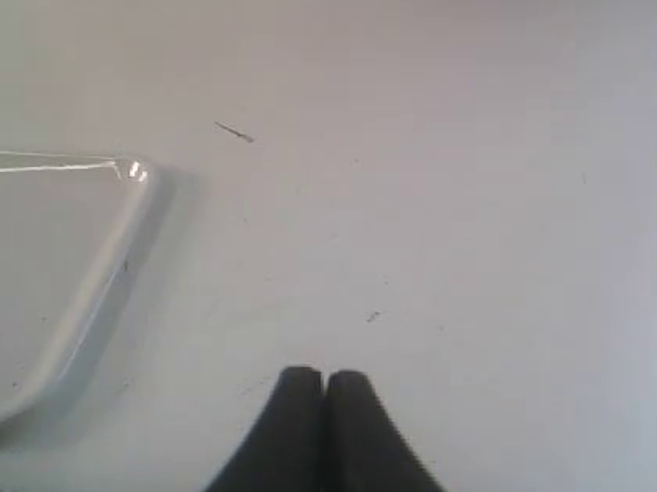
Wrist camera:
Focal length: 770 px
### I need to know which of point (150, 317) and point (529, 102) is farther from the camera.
point (529, 102)

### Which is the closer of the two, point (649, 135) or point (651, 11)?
point (649, 135)

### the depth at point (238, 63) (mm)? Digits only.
550

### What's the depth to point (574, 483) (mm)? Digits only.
274

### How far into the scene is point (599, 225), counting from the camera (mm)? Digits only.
373

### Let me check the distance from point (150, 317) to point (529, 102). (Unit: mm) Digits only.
260

